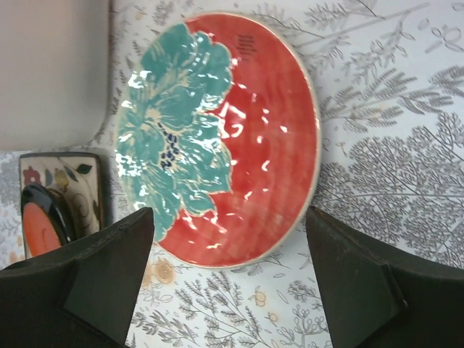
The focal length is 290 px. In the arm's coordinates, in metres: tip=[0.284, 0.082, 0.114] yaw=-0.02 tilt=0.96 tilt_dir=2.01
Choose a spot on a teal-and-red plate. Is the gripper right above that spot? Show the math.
Teal-and-red plate: at (218, 151)
Going straight down, the gripper lands at: (284, 199)
Offset right in the image ≈ -0.066 m
Offset up in the image ≈ 0.037 m
Image right, in the arm's axes = (cos(yaw), sin(yaw)) = (cos(-0.02), sin(-0.02)) = (1.000, -0.020)
Image up, in the arm's axes = (-sin(yaw), cos(yaw)) = (0.020, 1.000)
Move = offset right * image right + offset up * image up = -0.066 * (1.000, -0.020) + 0.037 * (0.020, 1.000) = (-0.065, 0.038) m
Target = tip + move = (0.284, 0.082) + (-0.065, 0.038) = (0.219, 0.120) m
Length of the move = sqrt((-0.065)^2 + 0.038^2) = 0.075 m
Lined up (within 0.02 m)? 0.075 >= 0.02, so no
